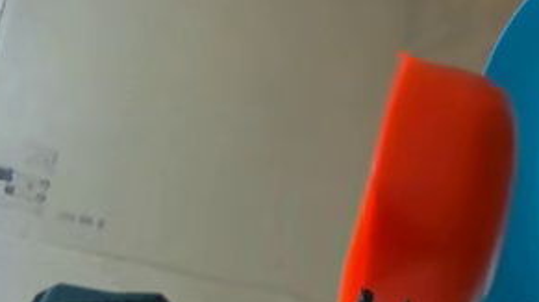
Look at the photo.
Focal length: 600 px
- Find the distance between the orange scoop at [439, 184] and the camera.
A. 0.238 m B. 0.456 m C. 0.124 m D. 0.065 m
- C. 0.124 m
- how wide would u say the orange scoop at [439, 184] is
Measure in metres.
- 0.031 m
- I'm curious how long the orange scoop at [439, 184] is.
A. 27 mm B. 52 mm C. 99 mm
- B. 52 mm
